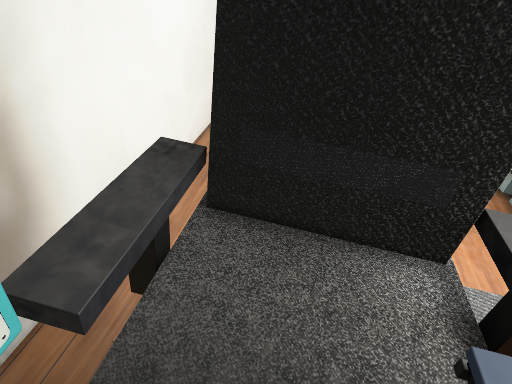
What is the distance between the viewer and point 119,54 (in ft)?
3.88

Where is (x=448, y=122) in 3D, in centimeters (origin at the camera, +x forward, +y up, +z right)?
(51.6, 11.1, 30.6)

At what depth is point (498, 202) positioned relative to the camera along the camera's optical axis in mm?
2101

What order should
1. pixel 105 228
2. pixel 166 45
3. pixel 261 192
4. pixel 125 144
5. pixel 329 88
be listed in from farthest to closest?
1. pixel 166 45
2. pixel 125 144
3. pixel 261 192
4. pixel 329 88
5. pixel 105 228

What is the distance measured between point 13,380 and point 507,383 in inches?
46.63

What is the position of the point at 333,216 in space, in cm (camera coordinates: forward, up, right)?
(66.2, -5.0, 15.8)

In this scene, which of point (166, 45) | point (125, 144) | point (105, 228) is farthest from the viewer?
point (166, 45)

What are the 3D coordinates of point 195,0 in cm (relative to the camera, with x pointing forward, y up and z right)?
(172.5, 101.9, -32.2)

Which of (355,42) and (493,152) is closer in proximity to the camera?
(355,42)

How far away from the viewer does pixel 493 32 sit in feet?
1.44

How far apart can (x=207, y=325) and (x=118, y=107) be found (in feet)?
3.38

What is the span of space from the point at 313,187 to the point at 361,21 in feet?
0.96

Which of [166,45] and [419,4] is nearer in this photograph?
[419,4]

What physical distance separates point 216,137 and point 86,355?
863 mm

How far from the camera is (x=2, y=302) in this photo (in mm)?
281

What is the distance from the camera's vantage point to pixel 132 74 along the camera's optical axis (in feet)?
4.25

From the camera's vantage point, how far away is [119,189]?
0.51m

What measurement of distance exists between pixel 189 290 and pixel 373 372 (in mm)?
305

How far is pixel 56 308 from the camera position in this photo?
0.34 m

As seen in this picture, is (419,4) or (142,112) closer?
(419,4)

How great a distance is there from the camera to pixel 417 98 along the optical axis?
50.6cm

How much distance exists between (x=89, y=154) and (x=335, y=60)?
3.150ft

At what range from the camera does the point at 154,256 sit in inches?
22.44
